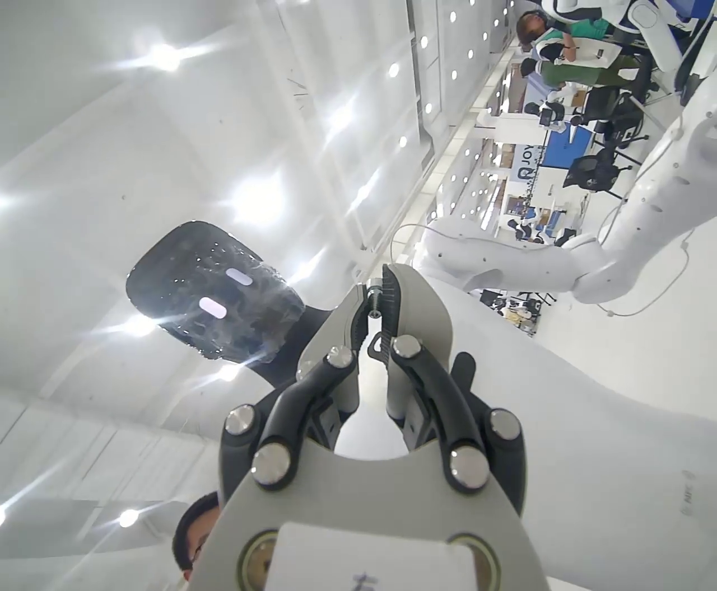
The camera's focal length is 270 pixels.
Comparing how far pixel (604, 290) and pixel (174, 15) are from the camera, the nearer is pixel (604, 290).
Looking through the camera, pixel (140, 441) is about 341 centimeters away.
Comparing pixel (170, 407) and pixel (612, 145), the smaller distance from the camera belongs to pixel (612, 145).
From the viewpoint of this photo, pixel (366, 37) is 394 centimeters away.
